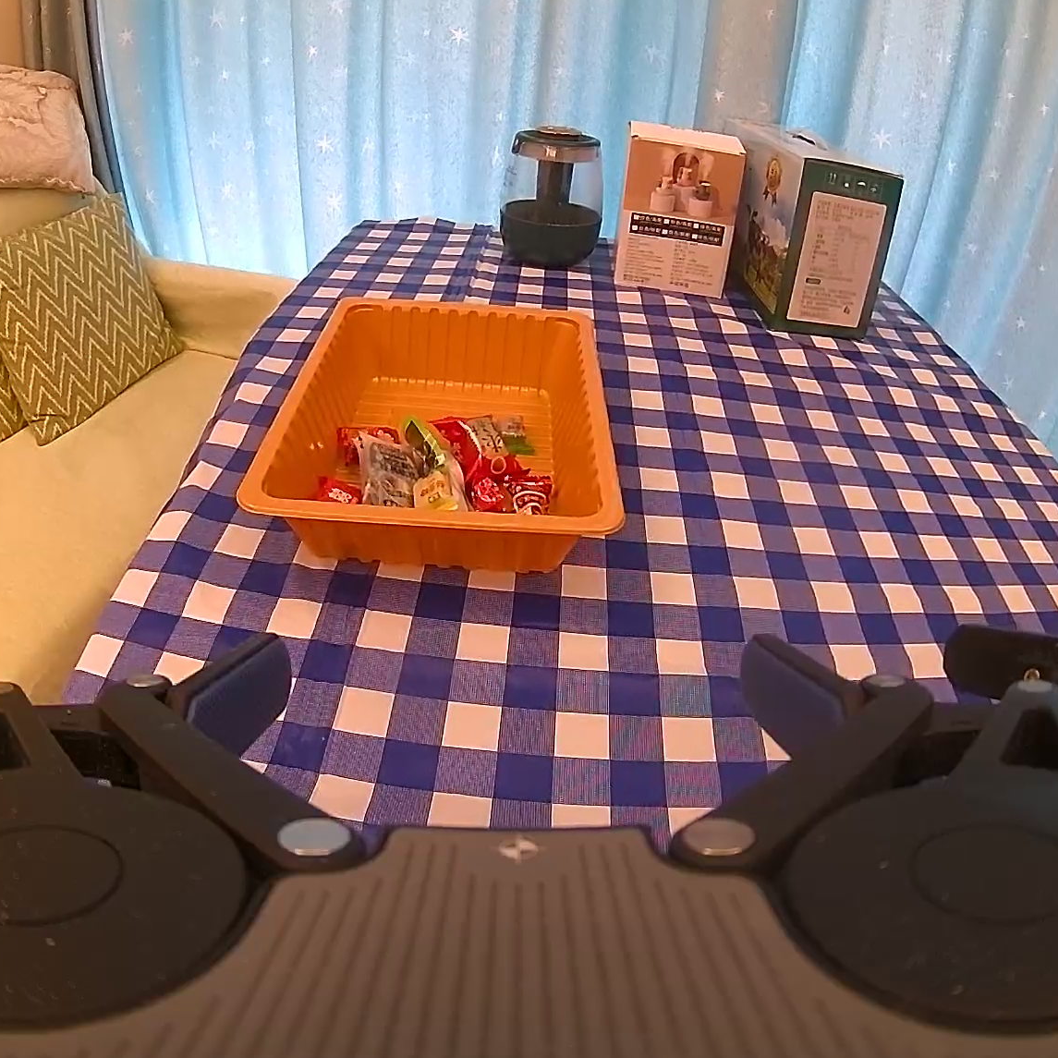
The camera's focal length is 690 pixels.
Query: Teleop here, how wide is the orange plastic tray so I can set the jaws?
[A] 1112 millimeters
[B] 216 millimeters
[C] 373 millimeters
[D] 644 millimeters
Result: B
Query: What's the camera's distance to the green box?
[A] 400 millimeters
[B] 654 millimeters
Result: B
